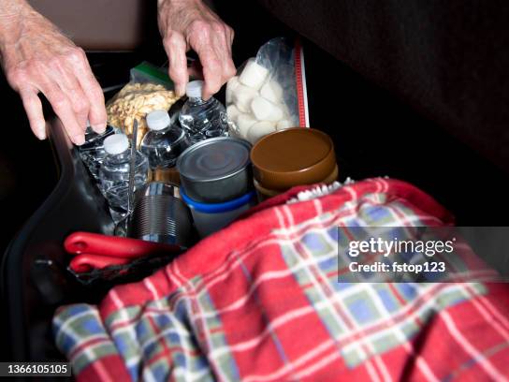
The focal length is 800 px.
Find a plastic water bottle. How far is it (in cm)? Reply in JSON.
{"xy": [120, 173], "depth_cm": 104.6}
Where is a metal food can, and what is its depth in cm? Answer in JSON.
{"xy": [216, 169], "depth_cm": 93.5}
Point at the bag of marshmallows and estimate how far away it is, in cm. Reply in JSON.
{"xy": [268, 92], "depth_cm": 107.9}
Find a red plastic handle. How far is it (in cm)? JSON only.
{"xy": [115, 245], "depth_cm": 84.8}
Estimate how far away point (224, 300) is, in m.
0.758
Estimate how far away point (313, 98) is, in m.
1.142
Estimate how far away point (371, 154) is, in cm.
105.1
